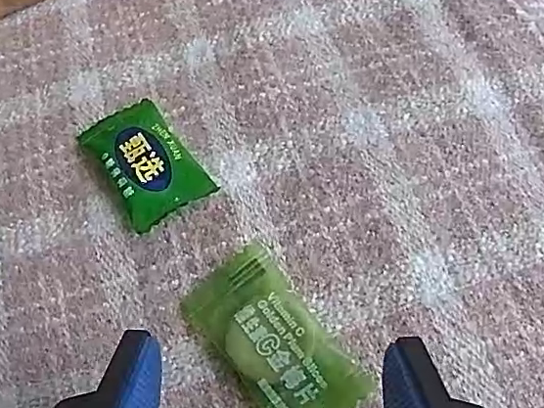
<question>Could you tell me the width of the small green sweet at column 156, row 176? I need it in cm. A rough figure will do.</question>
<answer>2cm</answer>
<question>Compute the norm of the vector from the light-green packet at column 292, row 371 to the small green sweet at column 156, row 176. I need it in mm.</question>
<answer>64mm</answer>
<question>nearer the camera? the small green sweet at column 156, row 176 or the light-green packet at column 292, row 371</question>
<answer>The light-green packet</answer>
